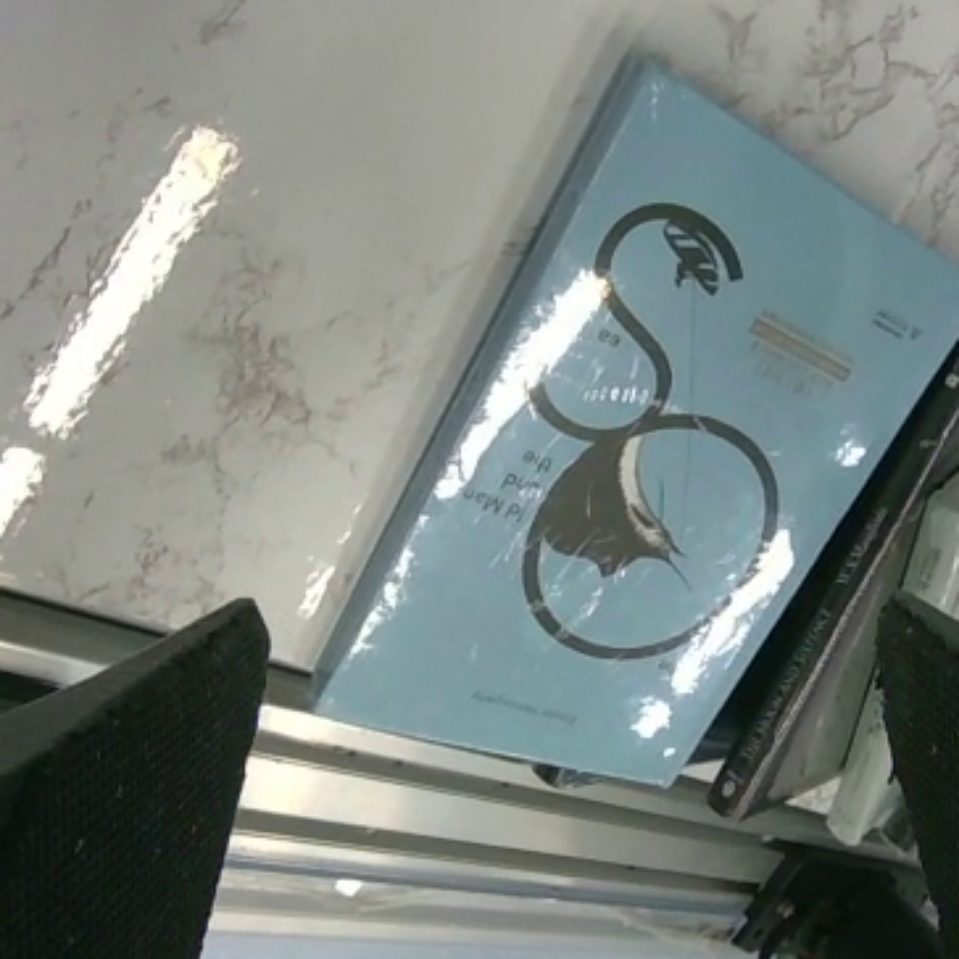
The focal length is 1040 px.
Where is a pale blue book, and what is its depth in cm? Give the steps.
Pixel: (715, 341)
Opposite edges: (479, 750), (811, 169)
Size in the image = √((811 - 479)² + (750 - 169)²) = 669 px
Physical size ≈ 21.4 cm
Distance = focal length × physical size / size in the image = 1040 × 21.4 / 669 = 33.3 cm
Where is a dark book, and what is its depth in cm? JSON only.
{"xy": [810, 675], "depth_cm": 38.3}
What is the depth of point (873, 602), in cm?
38.8
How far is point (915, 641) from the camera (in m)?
0.129
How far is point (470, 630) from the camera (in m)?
0.326
